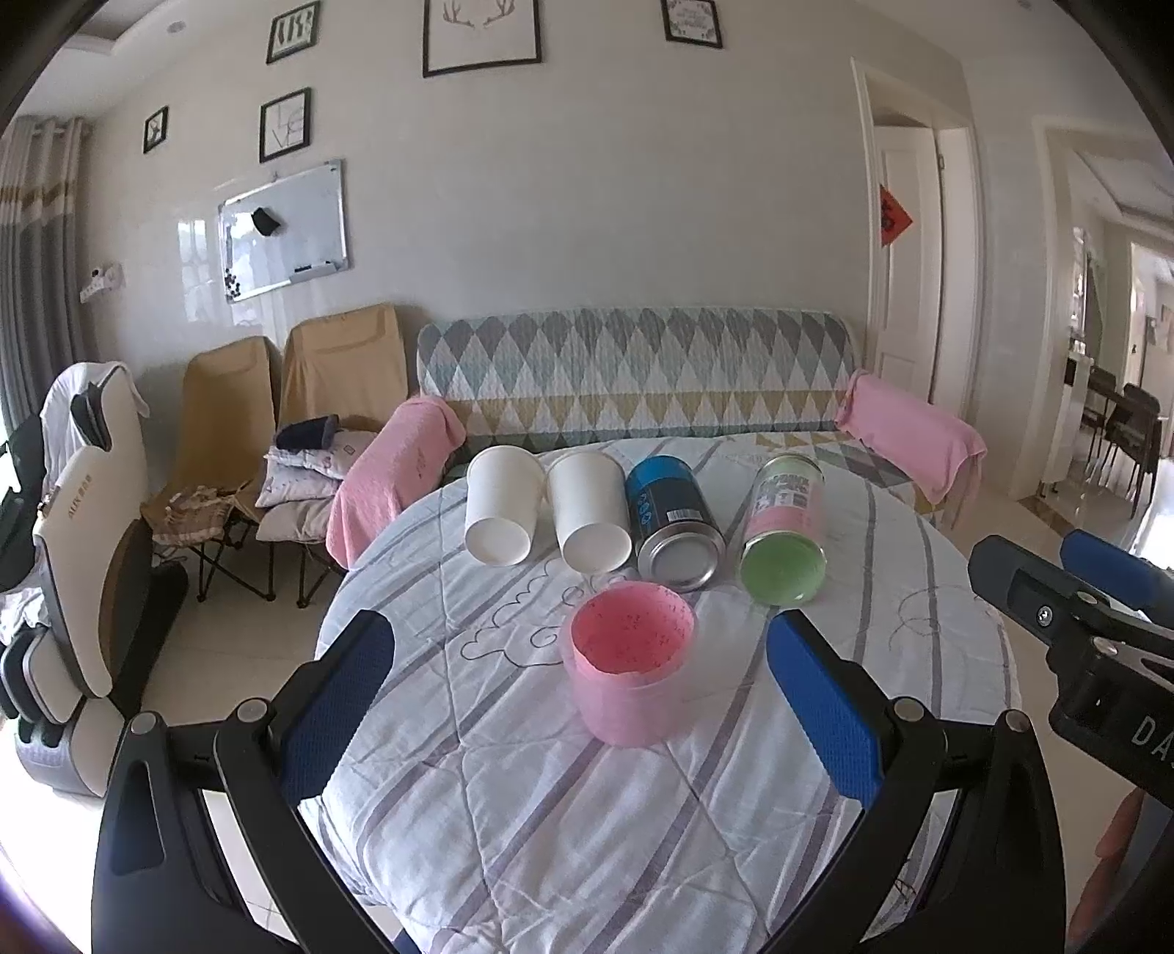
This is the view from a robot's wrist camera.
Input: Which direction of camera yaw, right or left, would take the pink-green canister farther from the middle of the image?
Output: left
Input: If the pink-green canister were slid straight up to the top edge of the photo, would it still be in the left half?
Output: no
